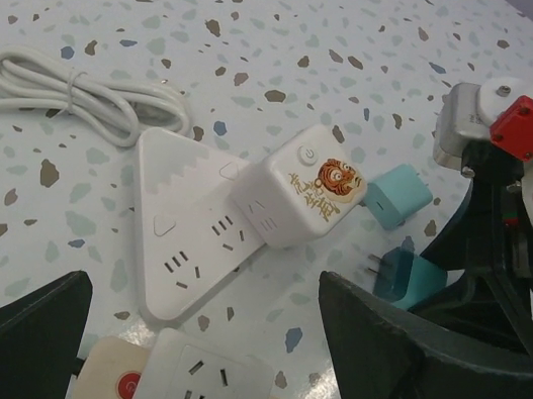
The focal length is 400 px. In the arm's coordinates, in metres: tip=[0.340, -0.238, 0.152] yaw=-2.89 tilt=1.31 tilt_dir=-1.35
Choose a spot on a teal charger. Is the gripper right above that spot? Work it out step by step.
Teal charger: at (396, 195)
Where the gripper would land: (181, 340)
Offset right in the image ≈ 0.170 m
Offset up in the image ≈ 0.115 m
Image right, in the arm's axes = (cos(yaw), sin(yaw)) = (cos(-2.89), sin(-2.89)) = (-0.969, -0.249)
Image up, in the arm's axes = (-sin(yaw), cos(yaw)) = (0.249, -0.969)
Move = offset right × image right + offset up × image up = 0.170 × (-0.969, -0.249) + 0.115 × (0.249, -0.969) = (-0.136, -0.154) m
Target = tip + move = (0.340, -0.238) + (-0.136, -0.154) = (0.204, -0.392) m
Distance to move = √((-0.136)² + (-0.154)²) = 0.205 m
Lined up (within 0.02 m)? 0.205 ≥ 0.02, so no
